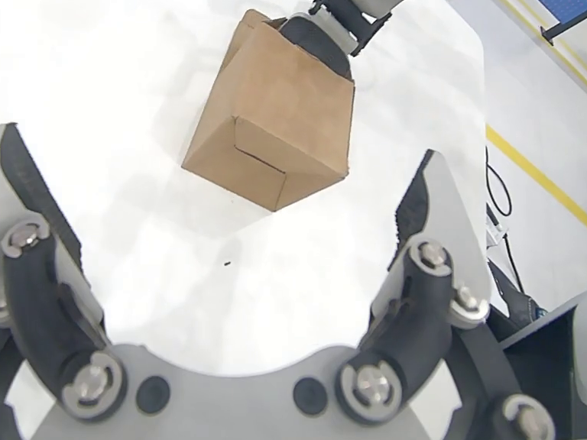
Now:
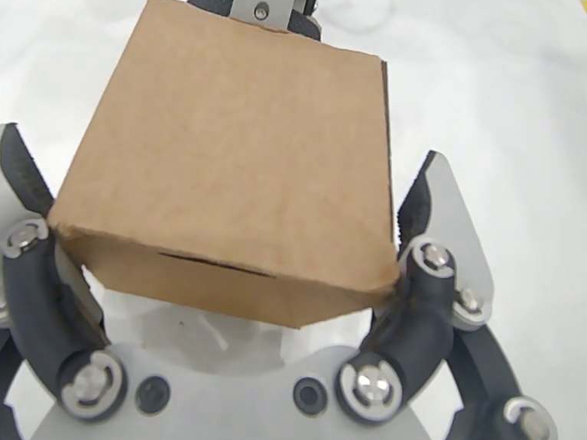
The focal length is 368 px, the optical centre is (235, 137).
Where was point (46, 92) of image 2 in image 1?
[182, 54]
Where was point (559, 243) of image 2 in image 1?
hidden
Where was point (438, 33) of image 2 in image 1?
[396, 116]
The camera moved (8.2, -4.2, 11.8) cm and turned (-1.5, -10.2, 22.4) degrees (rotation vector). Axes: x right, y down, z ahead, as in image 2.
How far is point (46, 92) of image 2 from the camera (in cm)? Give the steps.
Same point in image 1: (182, 54)
Lens distortion: small
Corrected for the turn = (182, 54) rotated by (1.5, 10.2, -22.4) degrees = (217, 59)
Parallax in x = 217 - 46 = 171 px
Pixels from centre = 217 - 235 = -18 px
Depth = (focal length * move right - pixels from centre * move ahead) / parallax = (368 * 8.2 - (-18) * 11.8) / 171 = (3017.6 - (-212.4)) / 171 = 3230 / 171 = 18.9 cm
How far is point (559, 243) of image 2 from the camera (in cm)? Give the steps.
Same point in image 1: hidden, so can't triangulate
Estimated depth: about 19.1 cm
